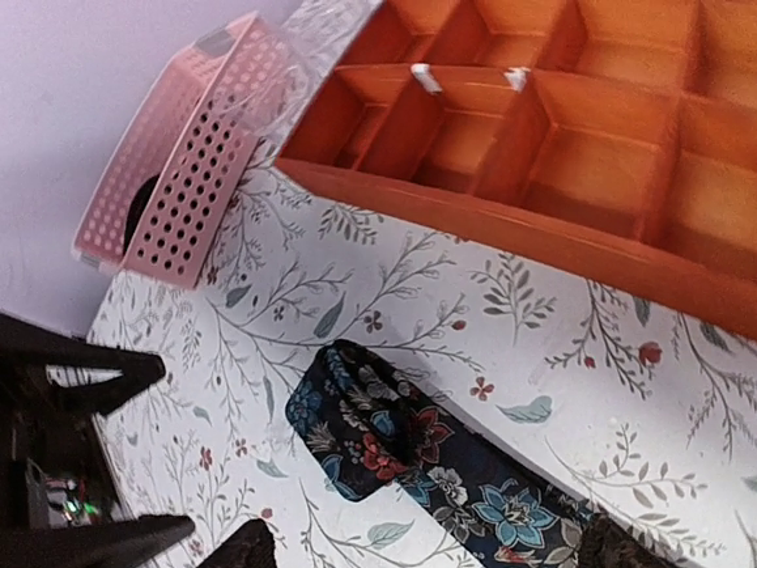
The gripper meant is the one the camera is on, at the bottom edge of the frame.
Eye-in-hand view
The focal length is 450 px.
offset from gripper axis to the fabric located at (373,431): Left: 2.4 cm and down: 5.4 cm
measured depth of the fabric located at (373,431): 21.0 cm
